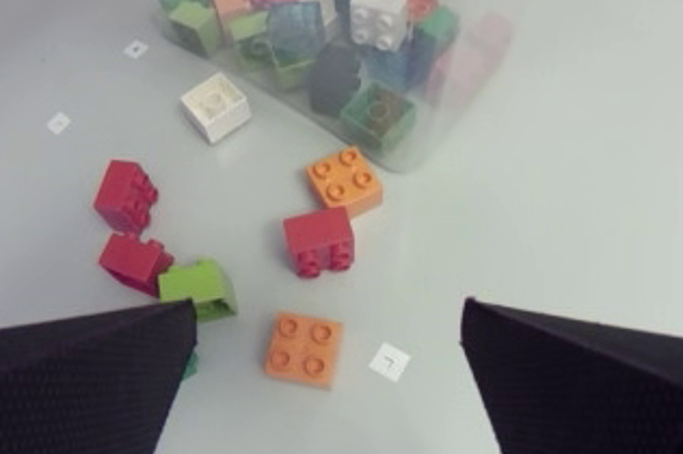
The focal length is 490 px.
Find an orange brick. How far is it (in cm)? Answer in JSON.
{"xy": [301, 351], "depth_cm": 21.8}
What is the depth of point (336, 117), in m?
0.278
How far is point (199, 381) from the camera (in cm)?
22.9
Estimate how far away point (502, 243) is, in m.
0.261
